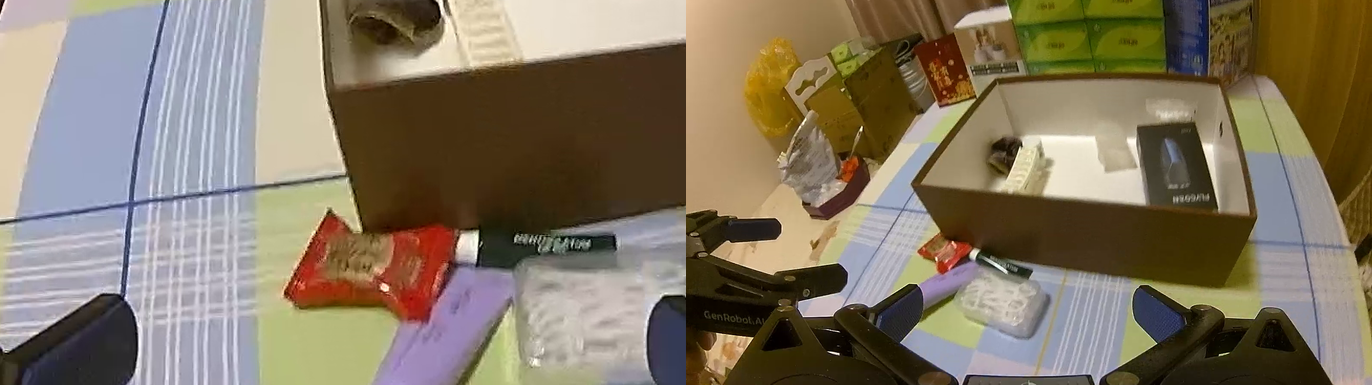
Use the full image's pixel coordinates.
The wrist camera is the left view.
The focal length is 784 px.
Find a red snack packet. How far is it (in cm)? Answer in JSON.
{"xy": [370, 268], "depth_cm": 34.0}
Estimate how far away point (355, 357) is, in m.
0.340
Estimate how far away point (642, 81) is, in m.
0.295
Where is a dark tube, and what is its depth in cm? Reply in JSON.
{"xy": [539, 243], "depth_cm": 35.6}
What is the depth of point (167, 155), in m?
0.432
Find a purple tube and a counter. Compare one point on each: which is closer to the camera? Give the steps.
Purple tube: pixel (428, 368), depth ≈ 30.8 cm
Counter: pixel (199, 31), depth ≈ 49.8 cm
Compare the depths: 30.8 < 49.8
Closer to the camera: purple tube
